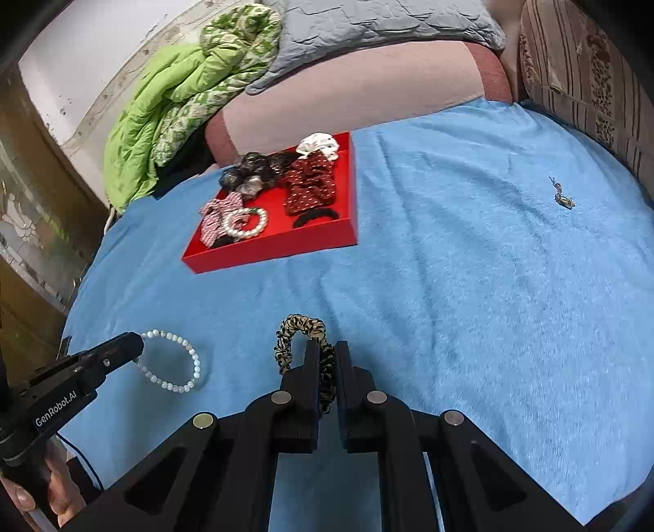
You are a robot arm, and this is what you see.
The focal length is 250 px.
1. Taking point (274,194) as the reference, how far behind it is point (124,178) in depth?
7.9 inches
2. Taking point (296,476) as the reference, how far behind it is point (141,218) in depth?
17.2 inches
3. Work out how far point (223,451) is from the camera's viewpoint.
2.5 inches
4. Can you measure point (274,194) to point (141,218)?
19.4 inches
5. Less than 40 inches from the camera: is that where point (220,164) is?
yes
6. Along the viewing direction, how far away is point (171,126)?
20.6 inches
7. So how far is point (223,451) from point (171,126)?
31.1 inches
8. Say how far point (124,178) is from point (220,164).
14.5 inches
